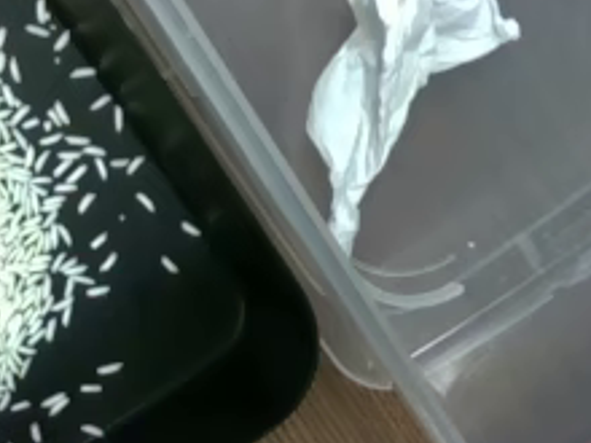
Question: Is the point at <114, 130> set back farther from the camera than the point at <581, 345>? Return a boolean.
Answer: false

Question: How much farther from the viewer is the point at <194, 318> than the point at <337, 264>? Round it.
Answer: 0.09 m

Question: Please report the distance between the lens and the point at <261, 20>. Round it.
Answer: 0.24 m

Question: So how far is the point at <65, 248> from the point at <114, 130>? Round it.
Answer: 0.04 m

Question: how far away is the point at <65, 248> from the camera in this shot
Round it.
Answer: 0.24 m

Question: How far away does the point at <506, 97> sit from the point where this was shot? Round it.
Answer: 0.27 m

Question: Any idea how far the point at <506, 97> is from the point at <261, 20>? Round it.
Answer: 0.08 m

